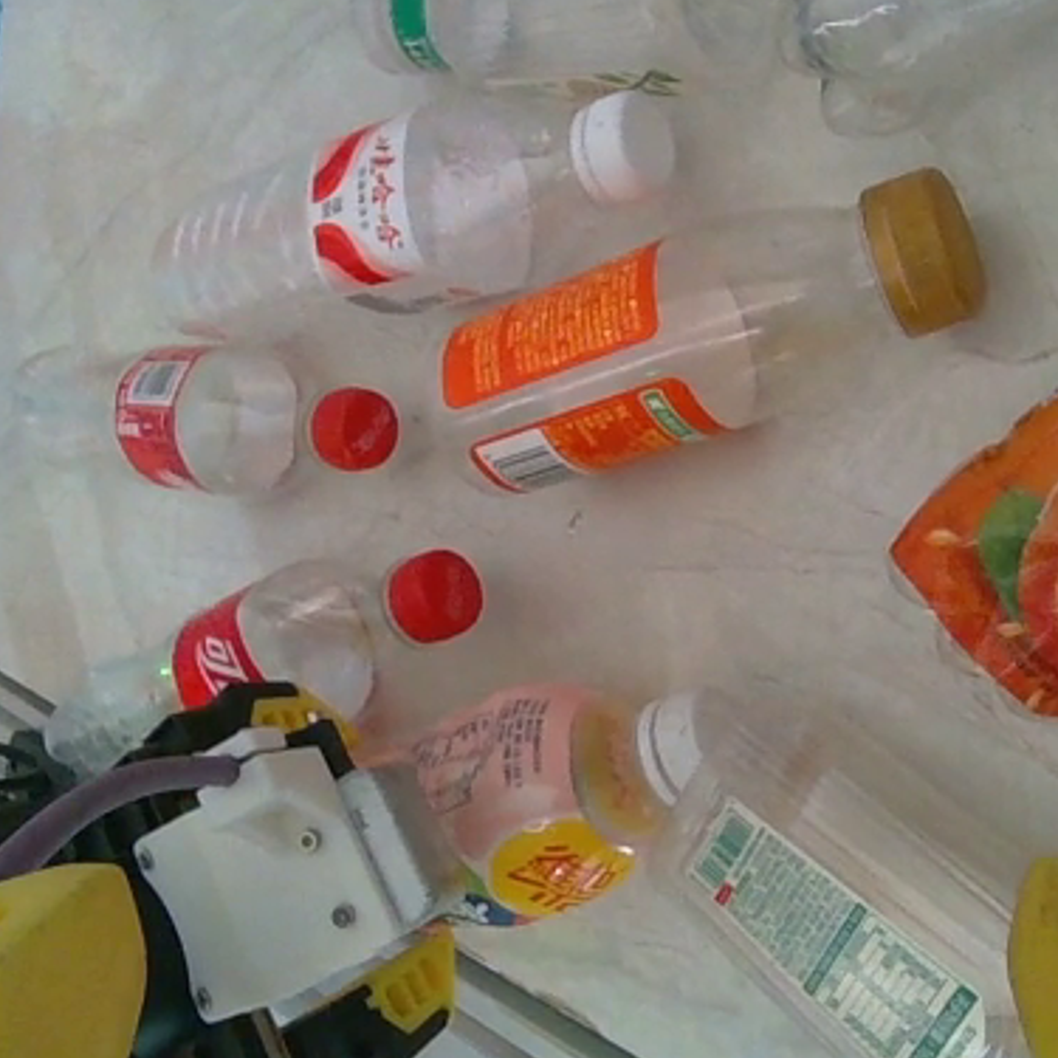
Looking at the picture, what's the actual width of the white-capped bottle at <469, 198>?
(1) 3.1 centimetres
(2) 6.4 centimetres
(2) 6.4 centimetres

